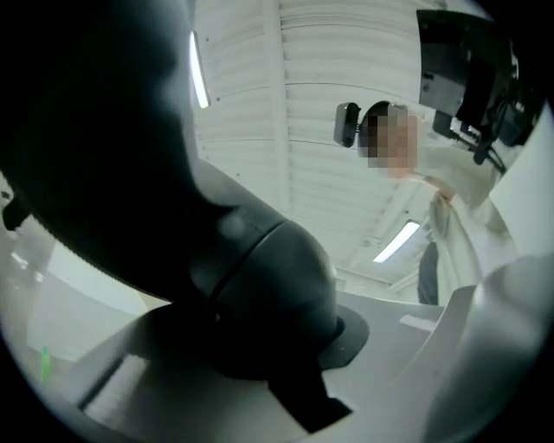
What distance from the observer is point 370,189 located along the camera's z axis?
5.123ft

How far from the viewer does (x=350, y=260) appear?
9.330 ft

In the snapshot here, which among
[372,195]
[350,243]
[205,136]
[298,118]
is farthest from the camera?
[350,243]

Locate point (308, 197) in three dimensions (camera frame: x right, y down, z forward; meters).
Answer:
(0.544, -0.387, 2.166)

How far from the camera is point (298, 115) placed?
4.289ft

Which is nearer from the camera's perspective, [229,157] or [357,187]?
[357,187]

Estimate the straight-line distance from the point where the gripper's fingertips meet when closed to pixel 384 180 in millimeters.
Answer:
1957

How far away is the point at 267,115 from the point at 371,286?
13.897 feet

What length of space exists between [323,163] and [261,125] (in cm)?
98.4

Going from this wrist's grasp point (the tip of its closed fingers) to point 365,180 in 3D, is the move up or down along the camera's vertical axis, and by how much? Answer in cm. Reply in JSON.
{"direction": "up", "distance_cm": 58.8}

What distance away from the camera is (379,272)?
2.601 meters

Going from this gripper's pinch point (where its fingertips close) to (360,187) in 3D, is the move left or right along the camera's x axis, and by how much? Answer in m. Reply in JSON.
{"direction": "right", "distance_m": 1.157}

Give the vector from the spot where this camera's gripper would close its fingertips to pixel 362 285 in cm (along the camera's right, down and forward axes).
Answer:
(221.0, 164.7, 271.8)

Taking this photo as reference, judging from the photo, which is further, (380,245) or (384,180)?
(380,245)

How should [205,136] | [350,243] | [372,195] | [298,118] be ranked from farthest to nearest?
[350,243]
[205,136]
[372,195]
[298,118]

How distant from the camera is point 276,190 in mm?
2309

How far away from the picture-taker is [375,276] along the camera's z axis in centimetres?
278.4

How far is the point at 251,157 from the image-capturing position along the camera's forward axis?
2.020m

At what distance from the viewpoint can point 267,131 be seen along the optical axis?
5.244 ft

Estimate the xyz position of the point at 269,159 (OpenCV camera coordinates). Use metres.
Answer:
(-0.106, -0.942, 1.911)

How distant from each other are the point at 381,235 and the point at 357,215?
62.8 centimetres

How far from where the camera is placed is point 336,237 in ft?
8.329

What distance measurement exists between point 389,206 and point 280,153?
5.645 feet

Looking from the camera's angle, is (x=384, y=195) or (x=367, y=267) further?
(x=367, y=267)

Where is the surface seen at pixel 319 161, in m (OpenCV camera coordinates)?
(0.583, -0.798, 1.627)

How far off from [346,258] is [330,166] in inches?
89.70

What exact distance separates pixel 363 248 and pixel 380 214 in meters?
0.955
